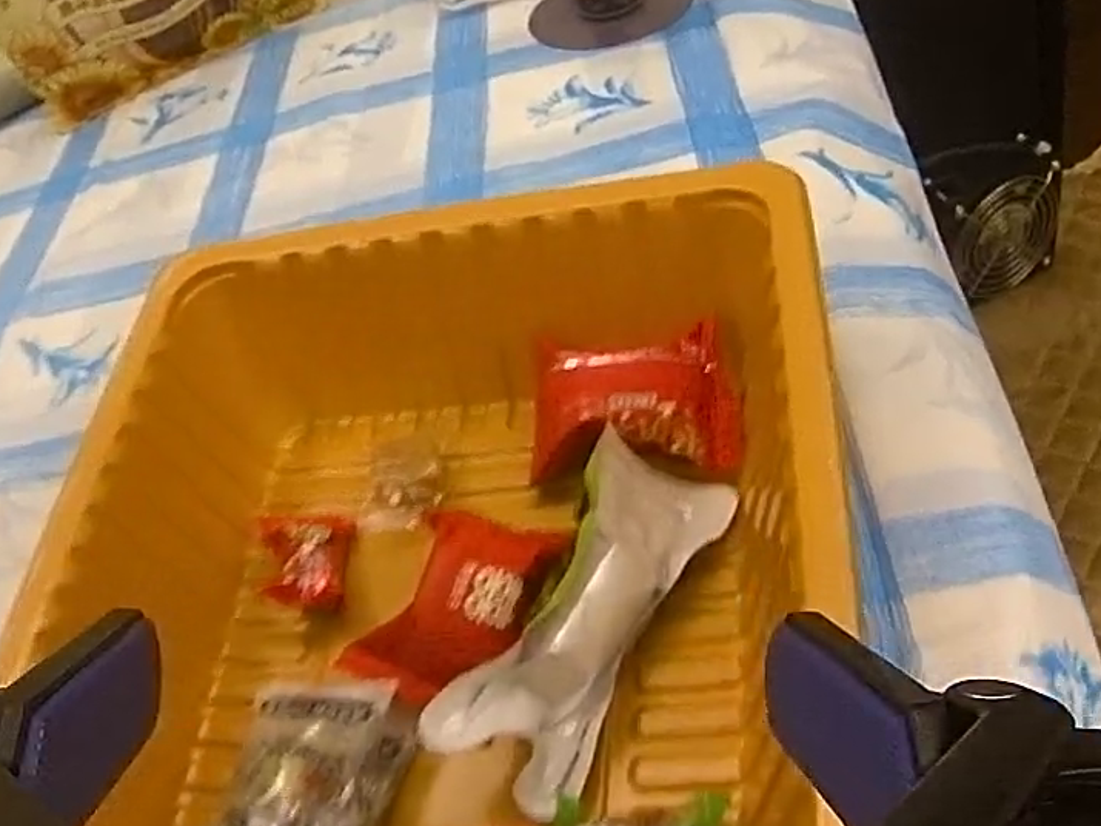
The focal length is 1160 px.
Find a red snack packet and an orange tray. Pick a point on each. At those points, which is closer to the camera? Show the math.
Red snack packet: pixel (487, 569), depth ≈ 31.0 cm
Orange tray: pixel (265, 367), depth ≈ 40.0 cm
Compare the depths: 31.0 < 40.0
Closer: red snack packet
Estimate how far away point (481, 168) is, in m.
0.506
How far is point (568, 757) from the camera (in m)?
0.272
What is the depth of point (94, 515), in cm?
32.0
